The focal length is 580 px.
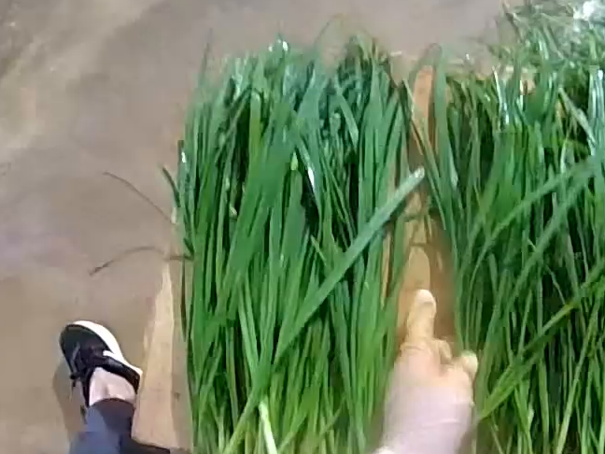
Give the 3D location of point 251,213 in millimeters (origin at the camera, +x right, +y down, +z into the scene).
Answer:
(-45, -13, 500)

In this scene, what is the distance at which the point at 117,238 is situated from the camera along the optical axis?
102.9cm

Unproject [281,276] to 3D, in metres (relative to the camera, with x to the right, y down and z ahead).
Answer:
(-0.017, 0.039, 0.467)

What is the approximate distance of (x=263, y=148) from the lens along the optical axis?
0.53 m

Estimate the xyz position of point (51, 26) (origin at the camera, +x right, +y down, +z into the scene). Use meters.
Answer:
(-0.669, -0.538, 1.332)

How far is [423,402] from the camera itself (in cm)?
35.9

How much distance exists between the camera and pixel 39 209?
3.655 ft

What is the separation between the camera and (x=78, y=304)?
3.216 ft

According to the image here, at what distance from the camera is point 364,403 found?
42.1 cm

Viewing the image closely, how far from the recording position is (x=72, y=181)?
1117 mm

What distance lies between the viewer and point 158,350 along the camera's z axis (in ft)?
1.71

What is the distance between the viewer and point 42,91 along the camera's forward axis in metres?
1.24
